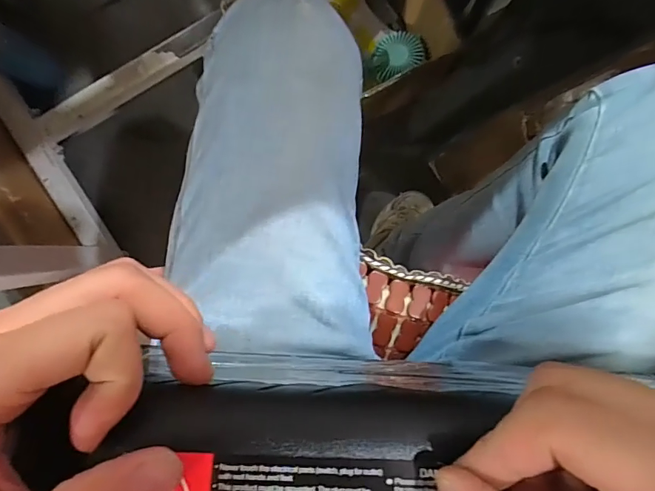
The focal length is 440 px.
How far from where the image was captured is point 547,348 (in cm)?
30.5

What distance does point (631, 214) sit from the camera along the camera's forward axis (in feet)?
0.982

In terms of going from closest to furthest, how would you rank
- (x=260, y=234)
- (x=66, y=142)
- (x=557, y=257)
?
(x=260, y=234), (x=557, y=257), (x=66, y=142)

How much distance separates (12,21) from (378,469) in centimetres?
91.7

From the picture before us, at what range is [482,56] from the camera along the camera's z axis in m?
0.923

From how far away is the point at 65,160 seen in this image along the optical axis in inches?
32.82

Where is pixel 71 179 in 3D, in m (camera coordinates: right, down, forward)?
(-0.459, -0.119, 0.795)

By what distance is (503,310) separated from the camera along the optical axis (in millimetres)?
326

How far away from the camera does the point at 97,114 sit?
802 mm

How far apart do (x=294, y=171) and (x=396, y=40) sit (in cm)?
63.6

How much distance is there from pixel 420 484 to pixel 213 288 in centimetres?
18.7

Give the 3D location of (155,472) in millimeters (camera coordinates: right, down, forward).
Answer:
(-51, 67, 132)

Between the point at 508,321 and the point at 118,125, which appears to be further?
the point at 118,125

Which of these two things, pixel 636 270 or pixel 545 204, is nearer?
pixel 636 270

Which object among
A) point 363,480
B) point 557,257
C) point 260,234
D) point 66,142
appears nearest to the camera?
point 363,480

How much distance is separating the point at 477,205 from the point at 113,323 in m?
0.391

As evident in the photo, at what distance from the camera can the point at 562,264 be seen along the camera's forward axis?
315 millimetres

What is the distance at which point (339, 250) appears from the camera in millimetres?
315

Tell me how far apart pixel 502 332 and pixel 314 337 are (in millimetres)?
138

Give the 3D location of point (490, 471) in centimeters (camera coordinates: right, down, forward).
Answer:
(4.9, 6.8, 13.3)

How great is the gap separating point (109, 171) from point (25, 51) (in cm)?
23.8

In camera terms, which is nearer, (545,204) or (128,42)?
(545,204)

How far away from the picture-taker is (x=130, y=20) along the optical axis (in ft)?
2.862
